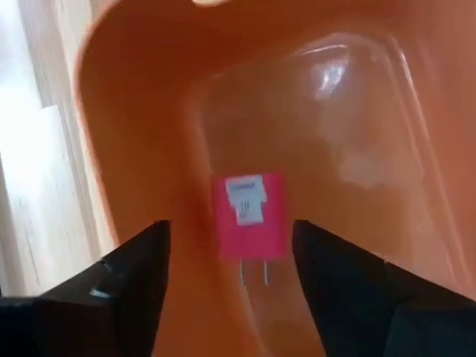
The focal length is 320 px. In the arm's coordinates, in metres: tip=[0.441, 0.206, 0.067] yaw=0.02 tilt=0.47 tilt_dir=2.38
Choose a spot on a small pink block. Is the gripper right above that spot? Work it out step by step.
Small pink block: at (248, 196)
Spot straight below the gripper: (262, 220)
Gap right in the image ≈ -0.006 m
Gap up in the image ≈ 0.011 m
Image right, in the arm's axes = (cos(yaw), sin(yaw)) = (cos(0.02), sin(0.02)) = (1.000, 0.020)
Image up, in the arm's axes = (-sin(yaw), cos(yaw)) = (-0.020, 1.000)
Move = gap right · image right + gap up · image up = -0.006 · (1.000, 0.020) + 0.011 · (-0.020, 1.000) = (-0.006, 0.011) m
New position = tip + move = (0.441, 0.206) + (-0.006, 0.011) = (0.435, 0.217) m
Distance to move = √((-0.006)² + 0.011²) = 0.013 m
Lined up (within 0.02 m)? 0.013 < 0.02, so yes
